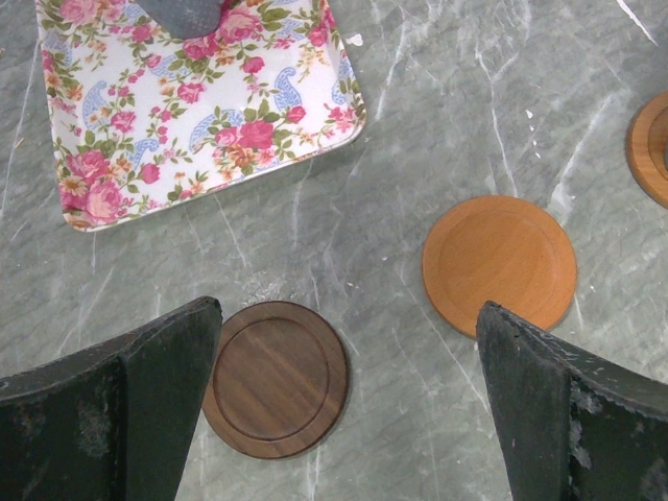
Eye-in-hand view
(1) what's the real distance the surface at (x=432, y=208) to the surface at (x=246, y=26)
Solution: Approximately 7.9 in
(2) Give me the range from the camera to the surface at (x=60, y=461).
Solution: Approximately 3.0 in
(3) What's the depth to the surface at (x=246, y=26)?
Solution: Approximately 13.5 in
(4) How far back from the lens is the surface at (x=459, y=473)?
Solution: Approximately 9.5 in
(5) Camera distance of the surface at (x=568, y=87)?
Solution: Approximately 11.5 in
(6) Where along the depth axis is the surface at (x=137, y=135), counting from the camera?
Solution: Approximately 13.1 in
(7) Estimate the camera's range to the surface at (x=72, y=224).
Solution: Approximately 12.0 in
